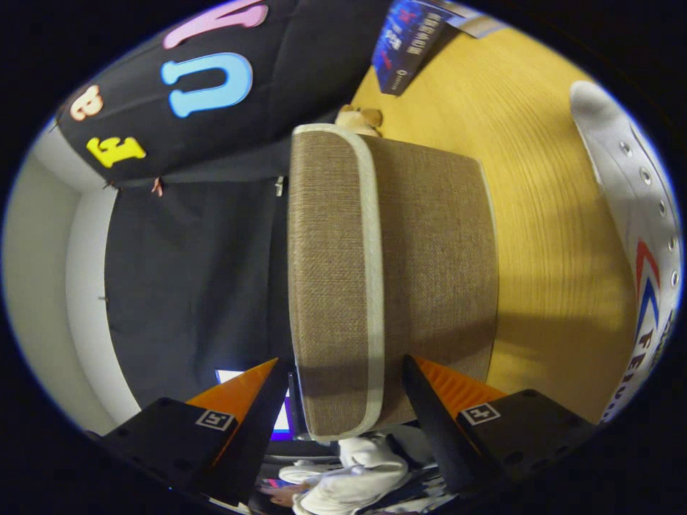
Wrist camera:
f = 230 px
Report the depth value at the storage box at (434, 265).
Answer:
about 158 millimeters
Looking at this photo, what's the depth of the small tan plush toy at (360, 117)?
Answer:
about 426 millimeters
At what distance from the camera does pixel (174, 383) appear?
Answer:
about 810 millimeters
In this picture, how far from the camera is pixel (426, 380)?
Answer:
about 104 millimeters
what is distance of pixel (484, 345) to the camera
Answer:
about 170 millimeters
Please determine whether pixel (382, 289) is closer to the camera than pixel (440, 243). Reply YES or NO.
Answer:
YES
